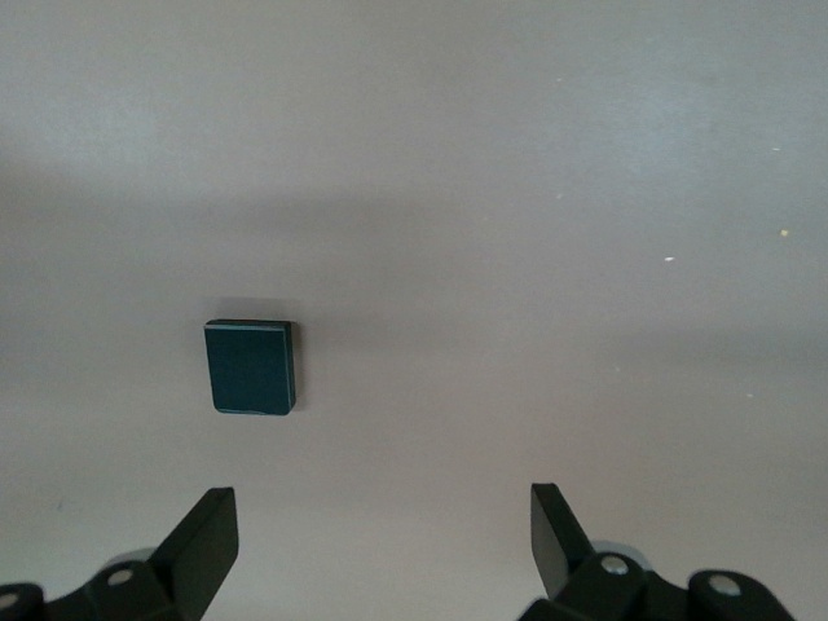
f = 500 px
the phone at (250, 365) width estimate ... 2.9 inches.
depth reading for the phone at (250, 365) ... 16.8 inches.
